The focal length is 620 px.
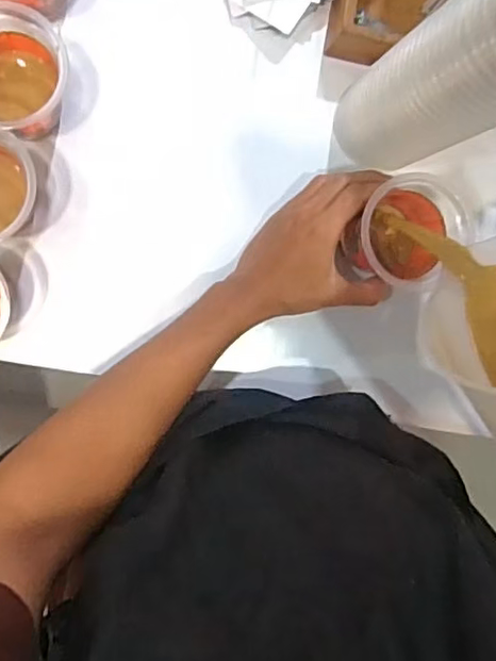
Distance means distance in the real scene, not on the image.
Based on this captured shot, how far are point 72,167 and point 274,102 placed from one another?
19.3 cm

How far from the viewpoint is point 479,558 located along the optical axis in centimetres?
36.1

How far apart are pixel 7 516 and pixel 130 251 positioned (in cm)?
26.0

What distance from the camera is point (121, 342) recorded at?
0.554 m

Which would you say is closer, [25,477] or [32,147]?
[25,477]

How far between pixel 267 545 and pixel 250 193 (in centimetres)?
31.1

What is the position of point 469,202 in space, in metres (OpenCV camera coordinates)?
(0.214, -0.124, 0.594)

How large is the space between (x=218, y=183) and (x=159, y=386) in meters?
0.207

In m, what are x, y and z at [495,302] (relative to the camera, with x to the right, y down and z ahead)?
(0.180, -0.021, 0.459)

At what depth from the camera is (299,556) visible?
1.179 ft

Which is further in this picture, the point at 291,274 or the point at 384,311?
the point at 384,311

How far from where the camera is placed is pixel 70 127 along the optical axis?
52.1 cm

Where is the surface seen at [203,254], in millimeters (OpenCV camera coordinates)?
(-40, -69, 557)

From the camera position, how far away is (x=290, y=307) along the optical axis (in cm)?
50.3

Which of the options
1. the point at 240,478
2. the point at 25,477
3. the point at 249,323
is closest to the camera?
the point at 25,477

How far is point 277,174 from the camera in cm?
55.5

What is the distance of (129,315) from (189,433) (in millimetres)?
147

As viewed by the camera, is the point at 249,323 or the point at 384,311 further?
the point at 384,311

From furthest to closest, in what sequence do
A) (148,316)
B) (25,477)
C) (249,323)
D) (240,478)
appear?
(148,316) → (249,323) → (240,478) → (25,477)

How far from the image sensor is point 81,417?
0.415 meters

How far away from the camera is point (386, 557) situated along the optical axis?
0.364m

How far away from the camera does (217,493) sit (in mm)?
396

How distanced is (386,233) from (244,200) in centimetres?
13.2
